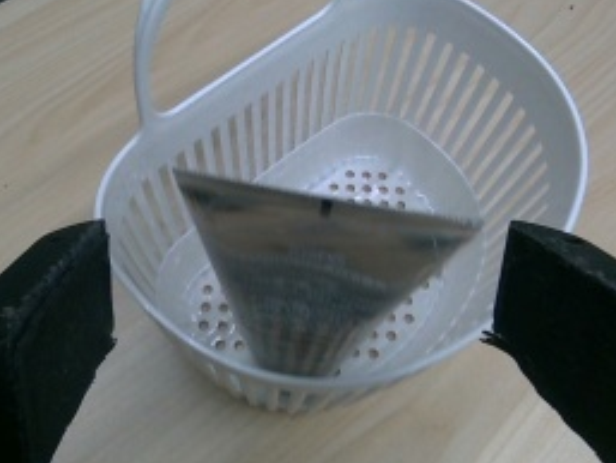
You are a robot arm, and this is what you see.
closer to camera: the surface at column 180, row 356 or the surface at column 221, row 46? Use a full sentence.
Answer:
Of the surface at column 180, row 356 and the surface at column 221, row 46, the camera is closer to the surface at column 180, row 356.
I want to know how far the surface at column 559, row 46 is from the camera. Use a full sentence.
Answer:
The camera is separated from the surface at column 559, row 46 by 33.4 cm.
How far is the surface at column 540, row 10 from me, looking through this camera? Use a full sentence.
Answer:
The surface at column 540, row 10 sits 34.7 cm from the camera.
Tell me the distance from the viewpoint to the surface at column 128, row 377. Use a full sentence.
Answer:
The surface at column 128, row 377 has a depth from the camera of 22.4 cm.
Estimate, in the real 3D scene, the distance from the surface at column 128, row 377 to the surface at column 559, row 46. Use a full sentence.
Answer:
Measured in 3D, the distance from the surface at column 128, row 377 to the surface at column 559, row 46 is 31.5 cm.
